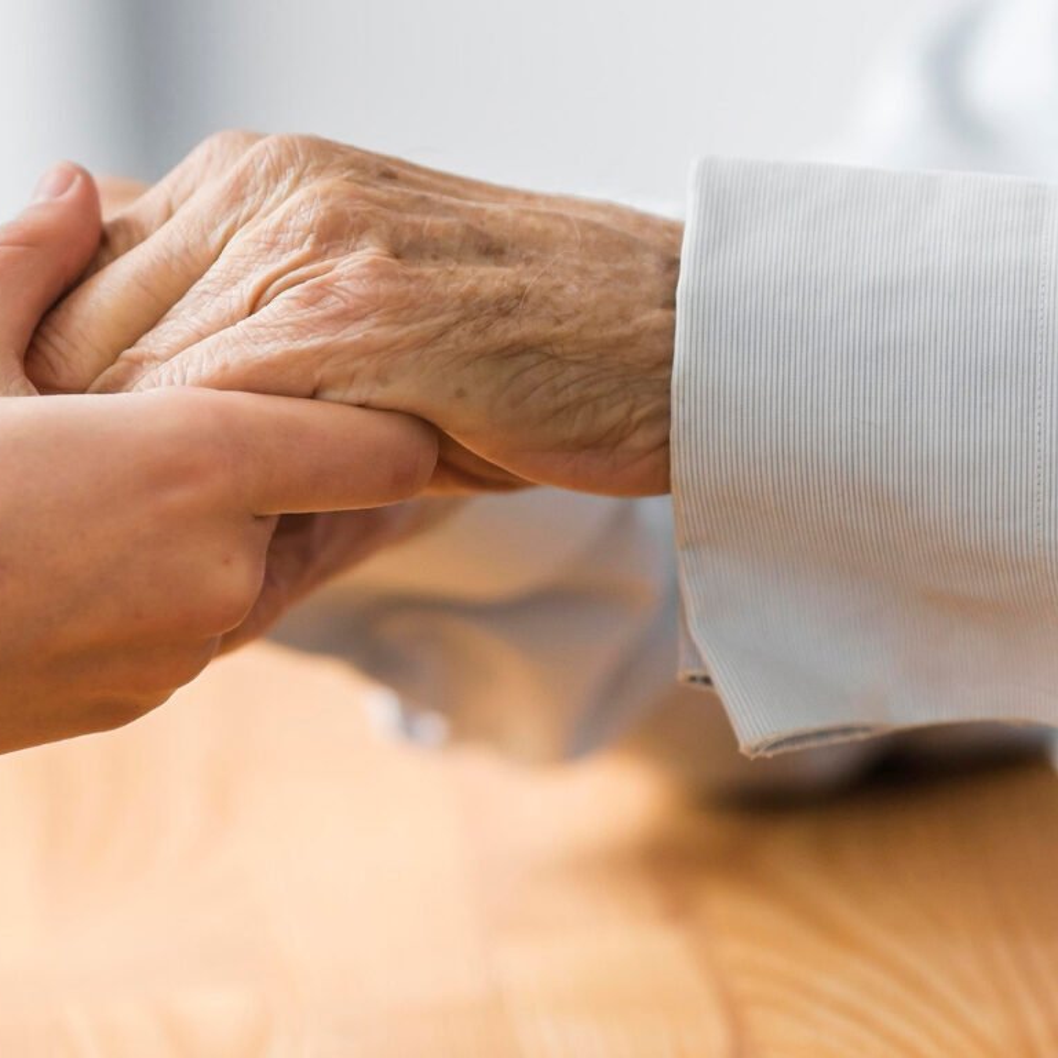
The white striped shirt cuff at 878,449 is how far from the camera? Answer: 49.0 cm
